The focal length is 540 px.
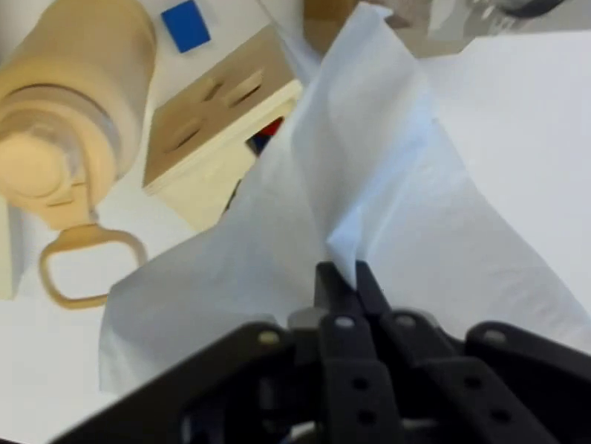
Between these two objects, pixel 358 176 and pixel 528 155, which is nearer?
pixel 358 176

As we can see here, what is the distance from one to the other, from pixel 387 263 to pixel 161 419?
0.335ft

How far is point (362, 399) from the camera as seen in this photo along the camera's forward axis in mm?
94

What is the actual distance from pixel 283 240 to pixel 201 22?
0.340 meters

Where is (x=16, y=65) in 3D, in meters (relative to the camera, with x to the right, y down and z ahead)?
(-0.151, -0.084, 0.284)

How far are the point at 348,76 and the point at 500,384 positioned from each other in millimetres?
106

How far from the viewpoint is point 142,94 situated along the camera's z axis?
1.138ft

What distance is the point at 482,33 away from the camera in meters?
0.328

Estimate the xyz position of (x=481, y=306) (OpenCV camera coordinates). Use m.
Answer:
(0.060, 0.028, 0.185)

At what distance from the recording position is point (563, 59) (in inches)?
21.40

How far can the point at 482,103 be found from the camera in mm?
553

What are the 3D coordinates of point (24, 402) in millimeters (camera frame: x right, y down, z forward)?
(-360, 240, 685)

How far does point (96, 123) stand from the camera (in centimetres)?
26.7

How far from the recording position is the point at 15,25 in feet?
1.434

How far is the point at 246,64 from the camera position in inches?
17.59

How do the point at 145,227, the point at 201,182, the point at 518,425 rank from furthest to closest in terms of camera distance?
the point at 145,227 → the point at 201,182 → the point at 518,425

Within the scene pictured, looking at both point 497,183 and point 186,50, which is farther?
point 497,183

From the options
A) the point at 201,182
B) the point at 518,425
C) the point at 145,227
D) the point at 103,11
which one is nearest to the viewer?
the point at 518,425

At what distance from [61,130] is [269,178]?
12.9cm

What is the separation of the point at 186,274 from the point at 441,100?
1.383 feet

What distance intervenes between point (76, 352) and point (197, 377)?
2.008ft

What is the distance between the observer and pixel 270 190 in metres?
0.179

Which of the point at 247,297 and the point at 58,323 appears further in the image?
the point at 58,323
